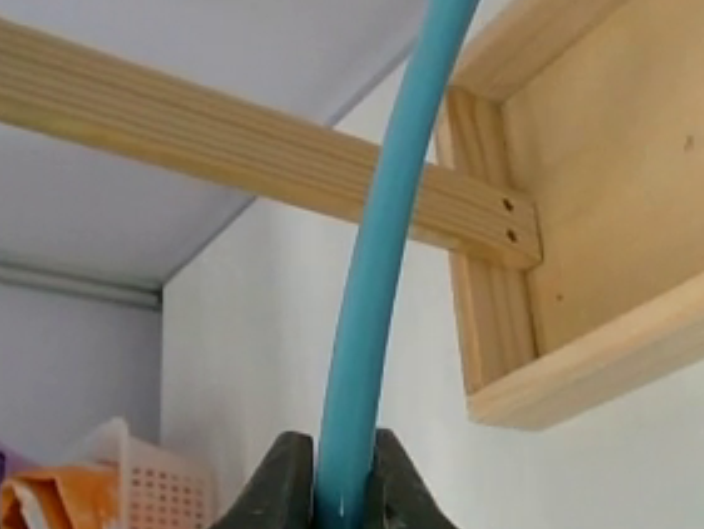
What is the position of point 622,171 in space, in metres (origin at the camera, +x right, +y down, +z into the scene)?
(0.151, -0.051, 0.548)

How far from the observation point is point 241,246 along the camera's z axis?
98.2 centimetres

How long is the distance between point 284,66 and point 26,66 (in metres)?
0.402

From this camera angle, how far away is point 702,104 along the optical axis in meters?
0.508

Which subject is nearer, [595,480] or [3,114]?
[3,114]

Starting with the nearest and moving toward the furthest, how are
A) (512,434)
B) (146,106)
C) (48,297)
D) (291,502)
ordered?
(291,502)
(146,106)
(512,434)
(48,297)

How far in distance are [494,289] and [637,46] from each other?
159 millimetres

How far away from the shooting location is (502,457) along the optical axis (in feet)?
1.920

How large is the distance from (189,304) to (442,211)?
1.855 ft

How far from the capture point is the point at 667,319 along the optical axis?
44.1cm

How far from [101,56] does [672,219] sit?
0.975 ft

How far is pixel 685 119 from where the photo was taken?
1.693 feet

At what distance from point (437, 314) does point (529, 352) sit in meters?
0.113

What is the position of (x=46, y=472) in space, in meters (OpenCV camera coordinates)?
(-0.247, 0.168, 0.788)

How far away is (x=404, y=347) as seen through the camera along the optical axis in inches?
27.52

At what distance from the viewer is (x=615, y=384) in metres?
0.504

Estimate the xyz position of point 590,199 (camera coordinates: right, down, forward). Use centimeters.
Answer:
(13.7, -3.7, 56.5)

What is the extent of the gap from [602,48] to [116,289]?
75.9 centimetres

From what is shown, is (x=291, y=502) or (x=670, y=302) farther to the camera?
(x=670, y=302)

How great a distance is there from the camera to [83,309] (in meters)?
1.173

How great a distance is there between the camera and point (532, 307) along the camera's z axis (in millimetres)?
587

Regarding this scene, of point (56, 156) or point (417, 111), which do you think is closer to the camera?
point (417, 111)

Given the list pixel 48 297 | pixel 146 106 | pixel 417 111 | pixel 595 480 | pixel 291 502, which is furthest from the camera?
pixel 48 297
